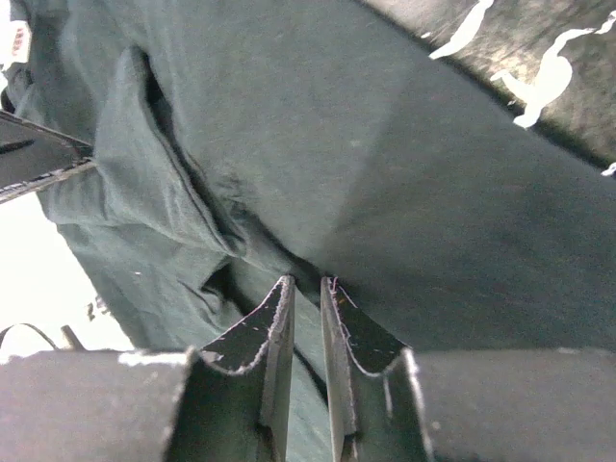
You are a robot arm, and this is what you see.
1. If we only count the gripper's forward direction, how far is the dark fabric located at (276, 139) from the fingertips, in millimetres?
Something like 27mm.
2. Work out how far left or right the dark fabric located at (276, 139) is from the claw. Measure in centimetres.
1.0cm to the left, approximately.
